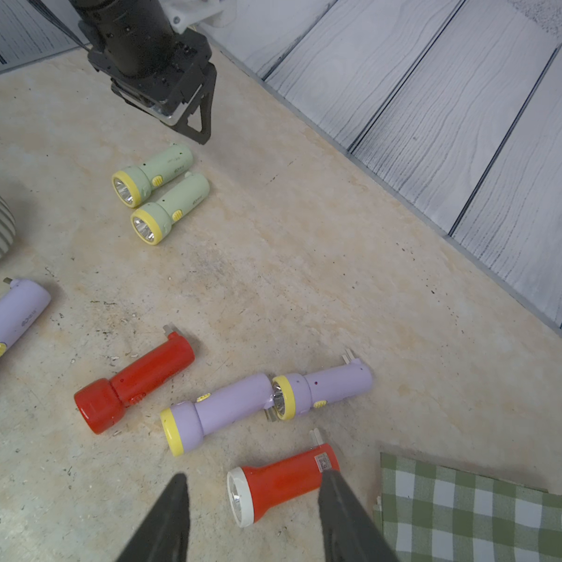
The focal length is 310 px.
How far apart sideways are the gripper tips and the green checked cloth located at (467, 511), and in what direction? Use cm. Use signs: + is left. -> -22.6
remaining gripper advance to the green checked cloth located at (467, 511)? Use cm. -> 15.0
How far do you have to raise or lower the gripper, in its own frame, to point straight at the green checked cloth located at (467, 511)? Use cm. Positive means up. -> -25.9
